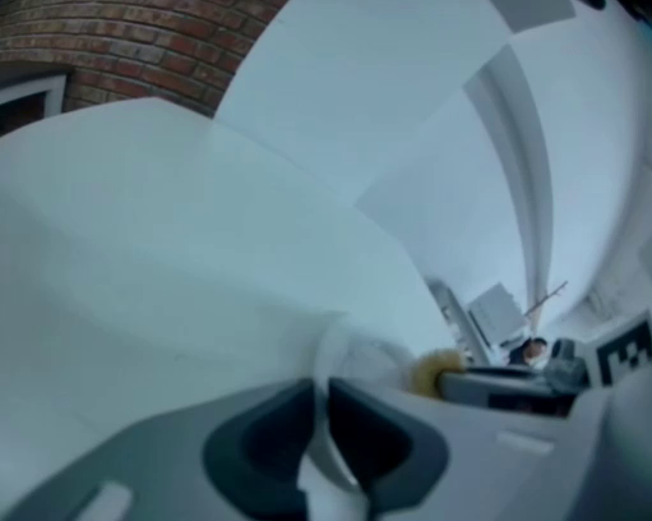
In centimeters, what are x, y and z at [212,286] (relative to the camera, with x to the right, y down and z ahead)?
(-7.4, 1.6, 11.2)

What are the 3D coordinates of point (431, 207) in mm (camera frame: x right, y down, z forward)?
(447, -232, 761)

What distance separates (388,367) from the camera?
156 mm

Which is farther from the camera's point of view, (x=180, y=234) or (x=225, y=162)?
(x=225, y=162)

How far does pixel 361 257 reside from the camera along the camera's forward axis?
313 mm

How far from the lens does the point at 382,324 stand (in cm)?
21.6

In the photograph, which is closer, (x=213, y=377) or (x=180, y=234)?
(x=213, y=377)

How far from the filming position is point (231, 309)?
0.111 metres

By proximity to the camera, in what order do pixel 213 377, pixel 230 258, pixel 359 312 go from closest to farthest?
pixel 213 377 < pixel 230 258 < pixel 359 312

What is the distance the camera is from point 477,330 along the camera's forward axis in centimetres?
82.0

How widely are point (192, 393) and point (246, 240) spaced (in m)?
0.127

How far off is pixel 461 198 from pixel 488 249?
1.577ft

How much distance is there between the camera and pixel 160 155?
159mm

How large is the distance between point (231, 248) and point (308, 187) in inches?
11.11

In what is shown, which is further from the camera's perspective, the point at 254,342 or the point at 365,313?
the point at 365,313

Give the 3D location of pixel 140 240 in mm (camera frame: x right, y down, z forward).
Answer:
(-119, -16, 95)

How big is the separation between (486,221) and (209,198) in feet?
3.803

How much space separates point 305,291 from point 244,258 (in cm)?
6.0

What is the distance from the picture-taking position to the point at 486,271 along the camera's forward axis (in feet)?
3.638

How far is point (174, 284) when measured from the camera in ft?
0.313

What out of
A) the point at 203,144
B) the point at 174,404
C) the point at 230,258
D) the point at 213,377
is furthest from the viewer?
the point at 203,144

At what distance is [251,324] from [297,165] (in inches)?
16.68

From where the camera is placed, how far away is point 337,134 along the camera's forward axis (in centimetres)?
40.7
